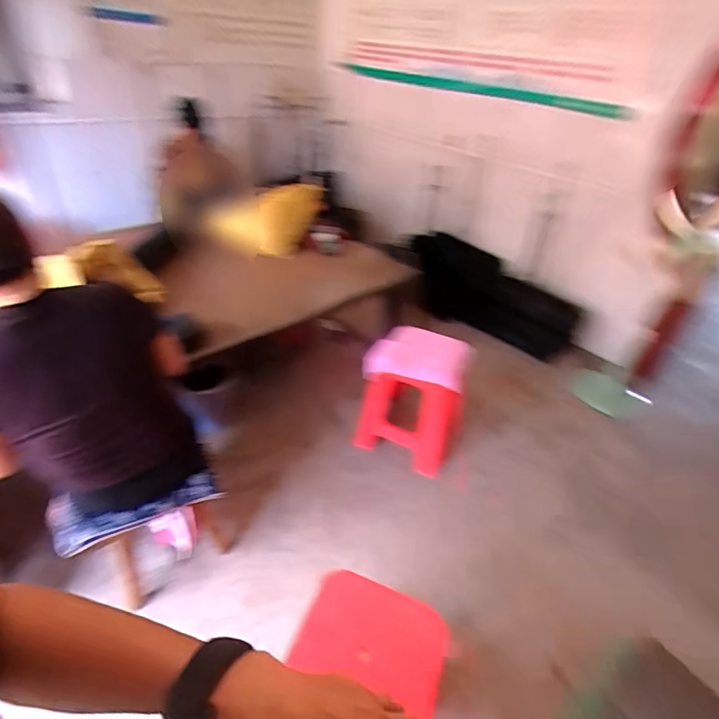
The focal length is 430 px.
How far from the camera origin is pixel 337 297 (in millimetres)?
1859

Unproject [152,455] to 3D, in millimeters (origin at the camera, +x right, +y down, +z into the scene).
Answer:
(-488, 228, 1009)

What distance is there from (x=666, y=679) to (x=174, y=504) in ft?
3.58

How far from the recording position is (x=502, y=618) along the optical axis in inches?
51.72

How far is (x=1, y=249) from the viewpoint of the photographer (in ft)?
2.50

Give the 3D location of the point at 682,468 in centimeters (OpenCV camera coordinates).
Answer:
(139.8, 47.0, 184.4)

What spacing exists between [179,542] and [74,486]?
1.265 ft

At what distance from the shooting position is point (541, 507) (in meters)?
1.65

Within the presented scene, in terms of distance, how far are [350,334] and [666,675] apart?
5.954 feet

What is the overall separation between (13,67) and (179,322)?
1.66m

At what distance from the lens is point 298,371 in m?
1.92

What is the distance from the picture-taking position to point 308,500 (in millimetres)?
1544

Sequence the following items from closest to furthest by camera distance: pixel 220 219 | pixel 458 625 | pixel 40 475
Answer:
1. pixel 40 475
2. pixel 458 625
3. pixel 220 219

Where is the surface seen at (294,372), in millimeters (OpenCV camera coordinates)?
(-291, 60, 1920)

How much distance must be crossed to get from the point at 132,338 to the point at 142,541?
712mm

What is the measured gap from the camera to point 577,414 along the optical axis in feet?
6.81

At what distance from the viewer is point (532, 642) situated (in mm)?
1258

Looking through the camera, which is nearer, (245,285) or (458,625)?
(458,625)

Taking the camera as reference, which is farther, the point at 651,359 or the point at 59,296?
the point at 651,359

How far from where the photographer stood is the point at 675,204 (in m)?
1.70

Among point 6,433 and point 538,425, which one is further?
point 538,425

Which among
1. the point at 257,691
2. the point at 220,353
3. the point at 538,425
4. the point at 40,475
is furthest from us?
the point at 538,425

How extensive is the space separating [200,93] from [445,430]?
1812 millimetres
